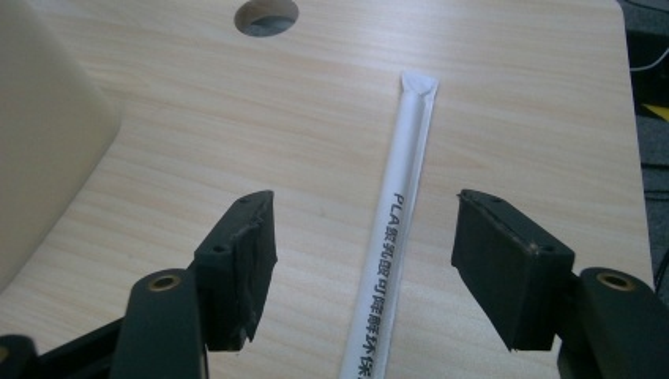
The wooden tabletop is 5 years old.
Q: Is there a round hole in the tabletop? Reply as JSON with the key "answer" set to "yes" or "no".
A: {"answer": "yes"}
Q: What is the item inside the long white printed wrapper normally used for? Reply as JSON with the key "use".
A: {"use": "sipping drinks"}
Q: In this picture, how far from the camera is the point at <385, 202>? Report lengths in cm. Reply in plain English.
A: Estimated at 17.1 cm.
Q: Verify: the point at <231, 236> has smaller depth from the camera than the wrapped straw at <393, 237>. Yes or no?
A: Yes.
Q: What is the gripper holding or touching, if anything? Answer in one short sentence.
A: The gripper is not holding anything.
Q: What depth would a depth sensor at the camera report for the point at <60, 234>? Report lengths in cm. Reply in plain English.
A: Somewhere near 18.5 cm.
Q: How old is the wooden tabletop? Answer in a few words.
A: 5 years old
